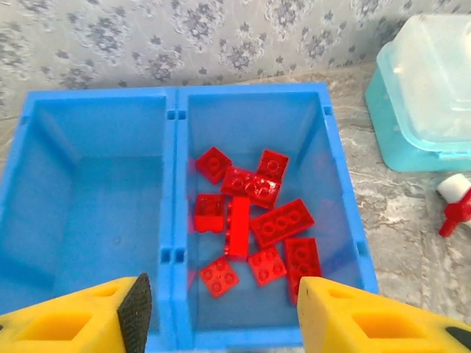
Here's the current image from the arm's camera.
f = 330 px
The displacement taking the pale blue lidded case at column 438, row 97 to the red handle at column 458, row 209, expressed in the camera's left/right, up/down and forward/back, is 1.5 inches to the right, 4.4 inches down and 0.9 inches forward.
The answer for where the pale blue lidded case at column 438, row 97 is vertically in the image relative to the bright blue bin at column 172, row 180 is up.
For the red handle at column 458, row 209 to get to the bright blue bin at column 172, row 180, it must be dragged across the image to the left.
